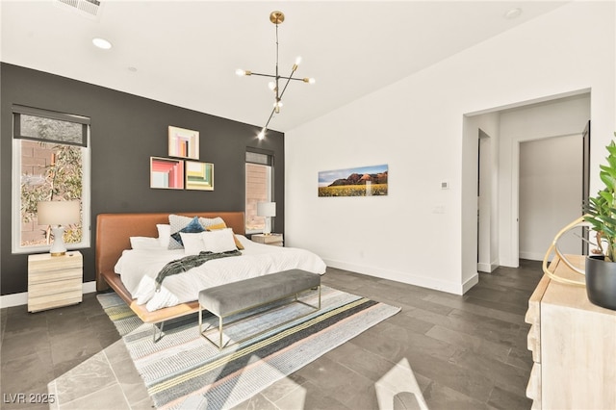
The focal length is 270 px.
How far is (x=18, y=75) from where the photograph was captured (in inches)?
133

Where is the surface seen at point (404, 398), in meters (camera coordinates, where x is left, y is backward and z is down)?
(-0.62, -1.77, 1.25)

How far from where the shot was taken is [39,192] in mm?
3623

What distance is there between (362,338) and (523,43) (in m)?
3.71

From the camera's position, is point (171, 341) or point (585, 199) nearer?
point (171, 341)

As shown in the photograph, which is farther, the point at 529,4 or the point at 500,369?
the point at 529,4

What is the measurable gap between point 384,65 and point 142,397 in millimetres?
4405

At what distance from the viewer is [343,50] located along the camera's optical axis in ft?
11.2

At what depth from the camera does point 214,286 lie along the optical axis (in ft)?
9.08

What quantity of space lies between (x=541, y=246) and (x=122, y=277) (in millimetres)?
7707

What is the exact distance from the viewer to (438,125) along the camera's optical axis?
3.95 metres

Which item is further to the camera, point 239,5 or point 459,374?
point 239,5

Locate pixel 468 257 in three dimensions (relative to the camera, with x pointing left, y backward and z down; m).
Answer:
(-2.33, -3.99, 0.76)

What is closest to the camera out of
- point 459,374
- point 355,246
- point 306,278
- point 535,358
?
point 535,358

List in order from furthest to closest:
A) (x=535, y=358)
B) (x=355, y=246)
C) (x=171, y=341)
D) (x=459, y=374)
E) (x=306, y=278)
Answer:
1. (x=355, y=246)
2. (x=306, y=278)
3. (x=171, y=341)
4. (x=459, y=374)
5. (x=535, y=358)

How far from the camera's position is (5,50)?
307cm

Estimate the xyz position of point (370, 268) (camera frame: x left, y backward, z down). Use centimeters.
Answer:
(-108, -476, 109)

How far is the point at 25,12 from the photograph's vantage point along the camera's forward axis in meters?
2.55

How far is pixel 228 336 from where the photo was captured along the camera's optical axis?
2592 millimetres

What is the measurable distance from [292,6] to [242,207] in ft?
12.3

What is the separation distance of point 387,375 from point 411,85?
12.9 ft

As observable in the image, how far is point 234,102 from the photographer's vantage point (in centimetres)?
468

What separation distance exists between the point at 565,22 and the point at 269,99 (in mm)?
3784
